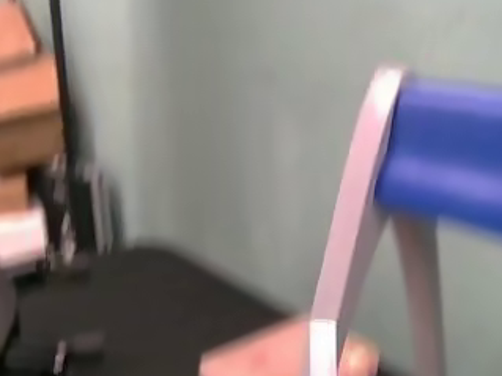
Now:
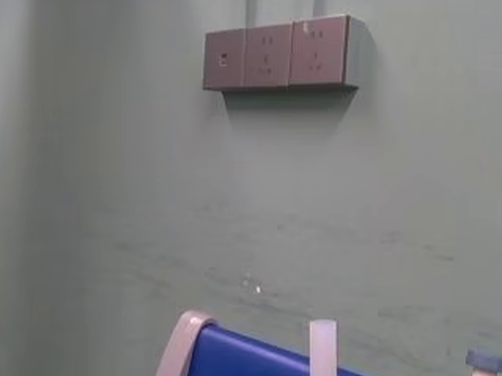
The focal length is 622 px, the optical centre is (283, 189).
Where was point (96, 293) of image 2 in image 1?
[246, 130]
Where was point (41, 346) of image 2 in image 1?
[198, 190]
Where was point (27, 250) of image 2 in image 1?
[173, 97]
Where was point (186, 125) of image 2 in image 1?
out of view
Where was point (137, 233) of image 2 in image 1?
[283, 61]
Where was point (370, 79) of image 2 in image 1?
out of view
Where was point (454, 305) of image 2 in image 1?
out of view
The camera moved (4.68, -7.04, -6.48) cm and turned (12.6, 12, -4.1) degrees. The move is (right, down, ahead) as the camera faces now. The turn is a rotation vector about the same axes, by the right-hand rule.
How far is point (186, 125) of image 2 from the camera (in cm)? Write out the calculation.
Same point in image 1: out of view, so can't triangulate
Depth ≈ 100.8 cm
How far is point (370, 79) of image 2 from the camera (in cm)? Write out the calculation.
Same point in image 1: out of view, so can't triangulate
Depth ≈ 78.0 cm
